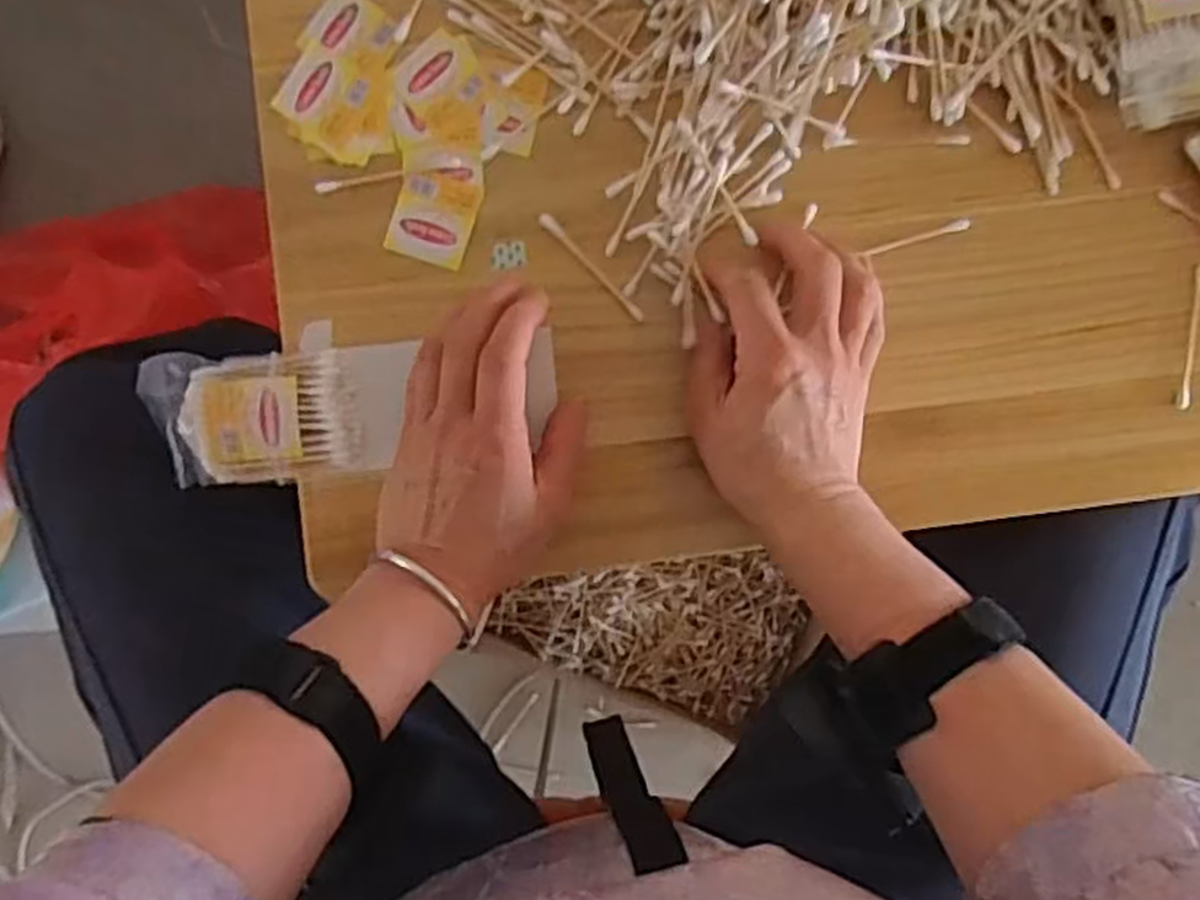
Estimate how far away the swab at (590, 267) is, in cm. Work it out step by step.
Edges: (539, 214), (643, 318)
Physical size ~ 7.4 cm
Apparent size = sqrt((643 - 539)**2 + (318 - 214)**2) = 147 px
Focal length ~ 930 px
Depth = focal length * physical size / apparent size = 930 * 7.4 / 147 = 46.8 cm
